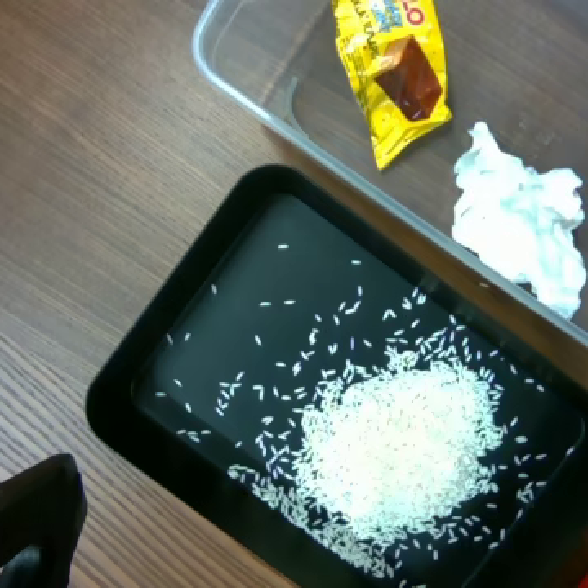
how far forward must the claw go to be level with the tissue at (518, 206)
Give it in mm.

217 mm.

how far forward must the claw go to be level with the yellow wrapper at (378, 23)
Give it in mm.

234 mm.

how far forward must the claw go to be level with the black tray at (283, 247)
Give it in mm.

239 mm.

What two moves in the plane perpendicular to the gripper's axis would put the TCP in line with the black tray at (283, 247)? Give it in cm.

3.8 cm left; 4.6 cm down.

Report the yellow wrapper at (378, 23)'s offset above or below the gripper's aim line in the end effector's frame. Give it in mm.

78 mm up.

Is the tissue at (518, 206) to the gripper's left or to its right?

Right.

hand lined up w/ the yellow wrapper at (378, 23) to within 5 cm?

Nope.

